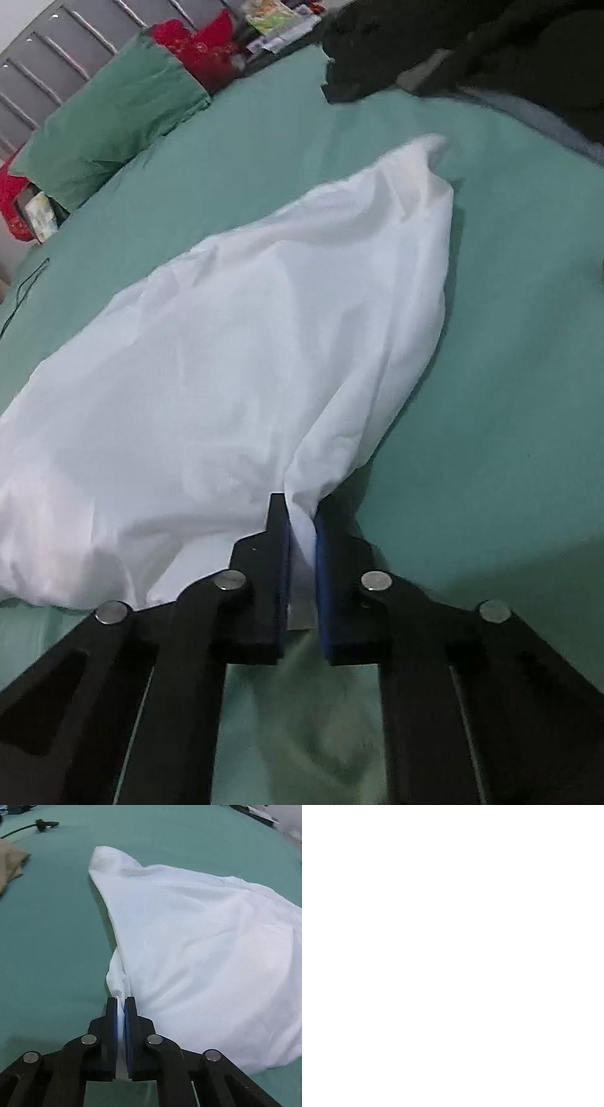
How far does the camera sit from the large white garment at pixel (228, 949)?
~17.2 centimetres
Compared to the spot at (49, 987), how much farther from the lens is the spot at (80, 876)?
~6.7 centimetres
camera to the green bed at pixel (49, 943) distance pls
~14.1 centimetres
